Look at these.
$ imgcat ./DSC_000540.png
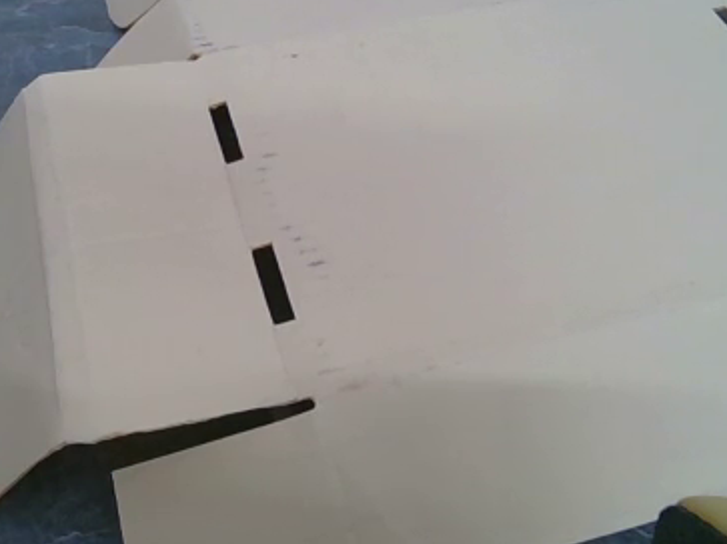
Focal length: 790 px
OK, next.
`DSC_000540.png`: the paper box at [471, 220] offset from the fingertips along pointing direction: 9.4 cm
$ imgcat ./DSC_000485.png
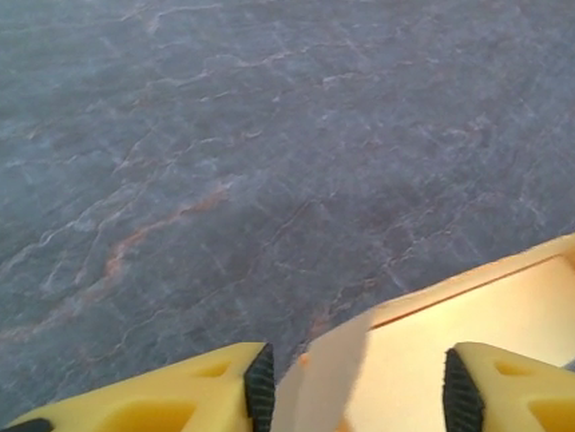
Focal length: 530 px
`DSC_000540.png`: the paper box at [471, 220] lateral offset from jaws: right: 4.5 cm
